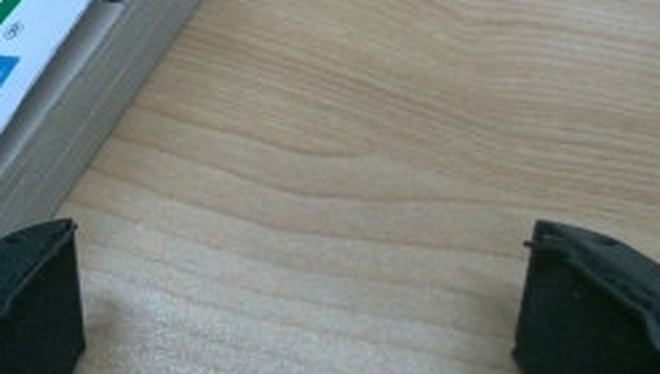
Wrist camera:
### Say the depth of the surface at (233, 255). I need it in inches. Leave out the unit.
4

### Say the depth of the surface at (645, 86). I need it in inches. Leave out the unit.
6

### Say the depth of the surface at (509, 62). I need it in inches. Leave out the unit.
6

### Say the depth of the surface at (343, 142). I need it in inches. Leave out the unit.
5

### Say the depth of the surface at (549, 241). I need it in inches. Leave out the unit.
3

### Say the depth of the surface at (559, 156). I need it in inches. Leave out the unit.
5

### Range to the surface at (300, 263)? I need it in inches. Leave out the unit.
4

